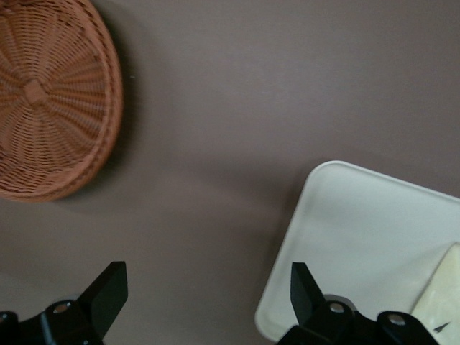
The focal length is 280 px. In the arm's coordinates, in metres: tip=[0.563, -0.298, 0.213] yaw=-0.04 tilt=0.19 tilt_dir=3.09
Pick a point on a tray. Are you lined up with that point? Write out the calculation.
Tray: at (359, 237)
Where the gripper would land: (252, 190)
Offset right in the image ≈ 0.137 m
Offset up in the image ≈ -0.058 m
Image right, in the arm's axes = (cos(yaw), sin(yaw)) = (cos(-0.04), sin(-0.04)) = (0.999, -0.040)
Image up, in the arm's axes = (-sin(yaw), cos(yaw)) = (0.040, 0.999)
Move = offset right × image right + offset up × image up = 0.137 × (0.999, -0.040) + (-0.058) × (0.040, 0.999) = (0.135, -0.063) m
New position = tip + move = (0.563, -0.298) + (0.135, -0.063) = (0.698, -0.361) m
Length of the move = √(0.135² + (-0.063)²) = 0.149 m
Lined up (within 0.02 m)? 0.149 ≥ 0.02, so no
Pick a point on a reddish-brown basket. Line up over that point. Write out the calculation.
Reddish-brown basket: at (43, 100)
Where the gripper would land: (252, 190)
Offset right in the image ≈ -0.290 m
Offset up in the image ≈ 0.121 m
Image right, in the arm's axes = (cos(yaw), sin(yaw)) = (cos(-0.04), sin(-0.04)) = (0.999, -0.040)
Image up, in the arm's axes = (-sin(yaw), cos(yaw)) = (0.040, 0.999)
Move = offset right × image right + offset up × image up = -0.290 × (0.999, -0.040) + 0.121 × (0.040, 0.999) = (-0.285, 0.132) m
New position = tip + move = (0.563, -0.298) + (-0.285, 0.132) = (0.278, -0.166) m
Length of the move = √((-0.285)² + 0.132²) = 0.314 m
Lined up before the move (within 0.02 m)? 0.314 ≥ 0.02, so no
